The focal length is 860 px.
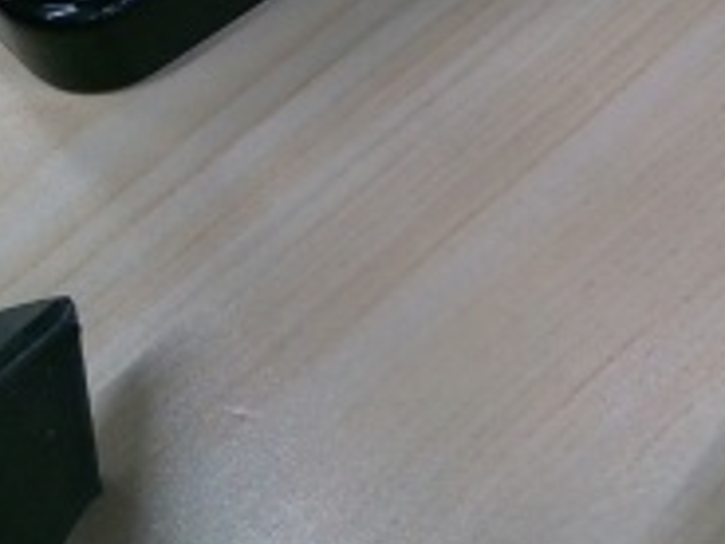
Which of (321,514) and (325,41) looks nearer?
(321,514)

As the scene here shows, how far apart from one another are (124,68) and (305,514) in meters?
0.07

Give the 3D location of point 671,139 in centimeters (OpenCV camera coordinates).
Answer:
(4.2, -1.8, 11.4)

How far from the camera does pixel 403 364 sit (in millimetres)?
102

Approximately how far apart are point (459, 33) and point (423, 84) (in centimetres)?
1.1

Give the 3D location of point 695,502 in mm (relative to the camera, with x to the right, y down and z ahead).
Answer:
(37, 26, 93)

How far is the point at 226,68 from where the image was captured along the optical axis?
12.3cm

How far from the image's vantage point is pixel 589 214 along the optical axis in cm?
11.0

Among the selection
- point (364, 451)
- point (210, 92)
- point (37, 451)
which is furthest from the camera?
point (210, 92)

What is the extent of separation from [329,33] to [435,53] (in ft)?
0.05

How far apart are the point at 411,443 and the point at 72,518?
37 millimetres

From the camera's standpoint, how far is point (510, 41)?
12.3 centimetres

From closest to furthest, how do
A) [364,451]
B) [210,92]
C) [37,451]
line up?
[37,451], [364,451], [210,92]

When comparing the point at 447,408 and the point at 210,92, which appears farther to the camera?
the point at 210,92

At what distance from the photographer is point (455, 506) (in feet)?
0.31

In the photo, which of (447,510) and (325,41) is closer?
(447,510)

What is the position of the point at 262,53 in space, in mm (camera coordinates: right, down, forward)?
(-14, -31, 124)

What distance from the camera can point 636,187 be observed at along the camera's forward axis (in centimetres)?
11.1

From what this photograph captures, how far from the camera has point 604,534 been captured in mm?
92

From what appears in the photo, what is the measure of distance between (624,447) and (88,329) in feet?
0.21

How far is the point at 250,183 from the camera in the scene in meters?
0.11

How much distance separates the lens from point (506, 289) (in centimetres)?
10.6
